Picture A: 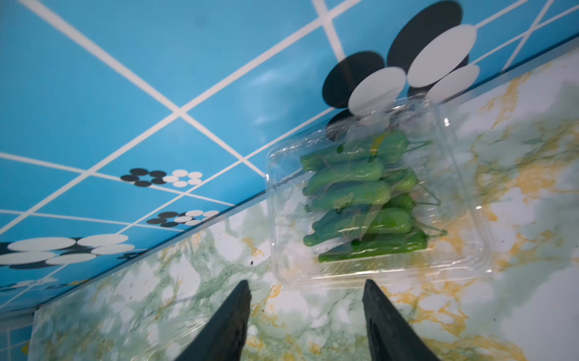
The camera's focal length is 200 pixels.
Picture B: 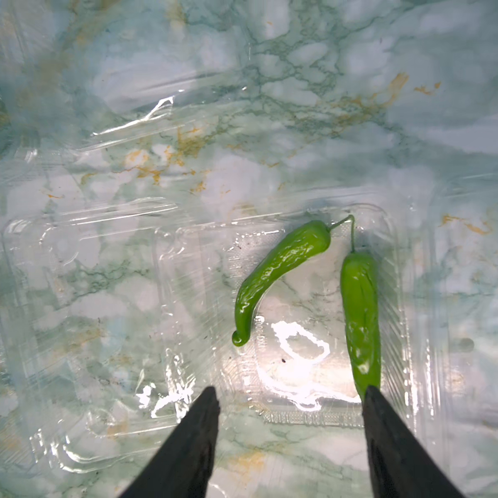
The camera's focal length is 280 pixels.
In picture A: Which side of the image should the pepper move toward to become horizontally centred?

left

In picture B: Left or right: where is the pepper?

right

